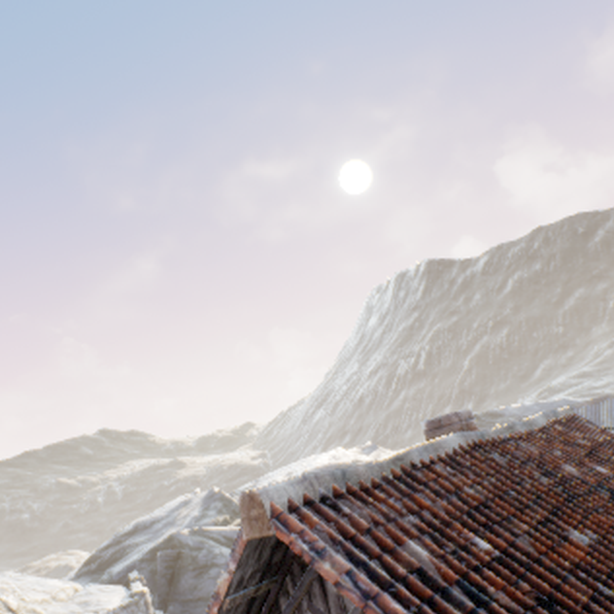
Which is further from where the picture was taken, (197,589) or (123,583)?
(123,583)

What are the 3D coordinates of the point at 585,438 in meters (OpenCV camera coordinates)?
(3.99, 1.97, 9.12)

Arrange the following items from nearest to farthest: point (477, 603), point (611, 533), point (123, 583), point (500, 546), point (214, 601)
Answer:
point (477, 603) < point (214, 601) < point (500, 546) < point (611, 533) < point (123, 583)

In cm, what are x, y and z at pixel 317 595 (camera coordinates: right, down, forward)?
(7, 227, 464)

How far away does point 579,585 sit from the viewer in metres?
4.71

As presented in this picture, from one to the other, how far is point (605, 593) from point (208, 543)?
32300 millimetres

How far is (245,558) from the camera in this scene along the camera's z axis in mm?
4314

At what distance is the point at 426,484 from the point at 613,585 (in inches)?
63.5

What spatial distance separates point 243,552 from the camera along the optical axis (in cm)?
425

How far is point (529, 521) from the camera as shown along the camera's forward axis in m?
5.51

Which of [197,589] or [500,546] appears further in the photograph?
[197,589]

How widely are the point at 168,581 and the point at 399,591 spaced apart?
108 ft

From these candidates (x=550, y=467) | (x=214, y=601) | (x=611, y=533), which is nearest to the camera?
(x=214, y=601)

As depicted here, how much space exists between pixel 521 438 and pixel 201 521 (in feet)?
113

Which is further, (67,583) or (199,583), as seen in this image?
(67,583)

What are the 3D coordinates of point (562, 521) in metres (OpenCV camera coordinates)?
(2.39, 2.07, 5.85)

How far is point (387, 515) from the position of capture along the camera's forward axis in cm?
467

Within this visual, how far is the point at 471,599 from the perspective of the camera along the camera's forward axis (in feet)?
13.2

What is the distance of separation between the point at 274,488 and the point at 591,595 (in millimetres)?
2564

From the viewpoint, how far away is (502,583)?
4323mm

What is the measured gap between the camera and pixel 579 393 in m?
80.0

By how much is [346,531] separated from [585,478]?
4.34m

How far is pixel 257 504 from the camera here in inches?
163
